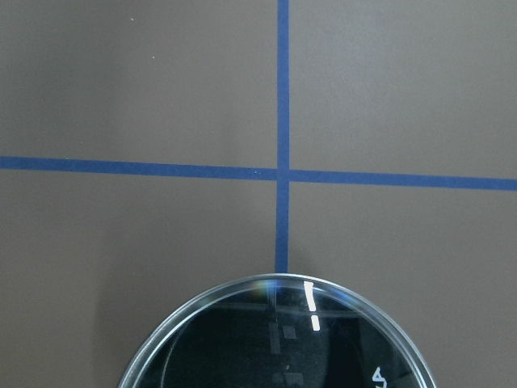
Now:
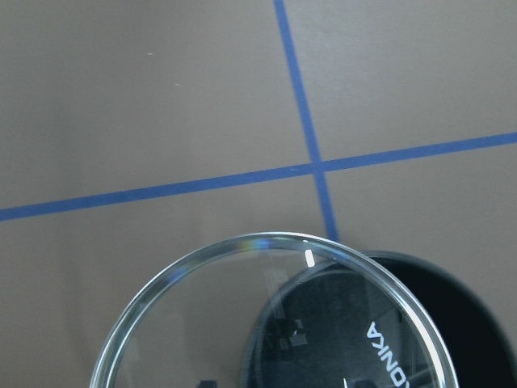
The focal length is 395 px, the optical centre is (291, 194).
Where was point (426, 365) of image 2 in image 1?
out of view
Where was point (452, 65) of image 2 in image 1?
[455, 96]
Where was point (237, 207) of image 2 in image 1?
[186, 199]
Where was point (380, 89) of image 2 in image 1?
[371, 105]
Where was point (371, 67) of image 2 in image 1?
[366, 80]
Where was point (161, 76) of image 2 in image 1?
[139, 42]
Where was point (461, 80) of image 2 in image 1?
[461, 114]
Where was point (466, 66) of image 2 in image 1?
[469, 100]
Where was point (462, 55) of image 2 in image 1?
[468, 87]
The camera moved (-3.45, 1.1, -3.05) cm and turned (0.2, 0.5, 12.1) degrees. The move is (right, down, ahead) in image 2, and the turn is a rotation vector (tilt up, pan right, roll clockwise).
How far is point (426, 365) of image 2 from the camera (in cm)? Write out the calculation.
Match in image 1: out of view, so can't triangulate
Estimated depth ≈ 21.2 cm
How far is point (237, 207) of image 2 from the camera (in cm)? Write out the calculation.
Match in image 1: (186, 199)
Lens distortion: small
With the camera's turn undone = (186, 199) rotated by (-0.2, -0.5, -12.1) degrees = (186, 223)
Parallax in x = 186 − 237 = -51 px
Pixels from centre = 186 − 291 = -105 px
Depth = (focal length × move right − pixels from centre × move ahead) / parallax = (395 × (-3.45) − (-105) × (-3.05)) / (-51) = (-1362.75 − 320.25) / (-51) = -1683 / (-51) = 33.0 cm
